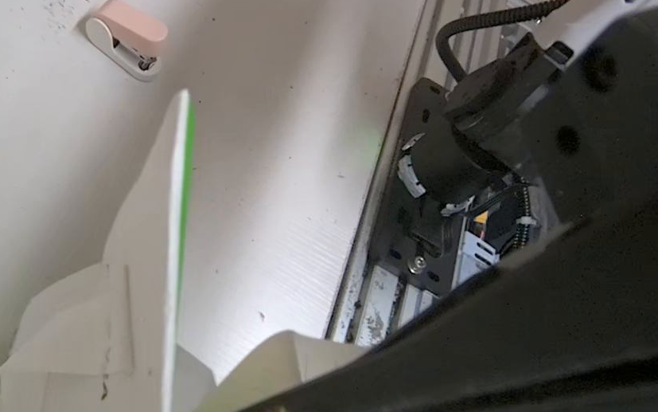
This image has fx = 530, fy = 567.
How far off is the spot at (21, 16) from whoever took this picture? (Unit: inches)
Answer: 14.9 in
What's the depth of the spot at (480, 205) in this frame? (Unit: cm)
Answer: 50.4 cm
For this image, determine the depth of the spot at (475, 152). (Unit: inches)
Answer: 18.0 in
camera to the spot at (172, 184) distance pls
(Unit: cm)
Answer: 9.6 cm
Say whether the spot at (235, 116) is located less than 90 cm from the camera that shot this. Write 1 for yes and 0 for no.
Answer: 1
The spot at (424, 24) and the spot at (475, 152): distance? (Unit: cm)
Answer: 20.4 cm
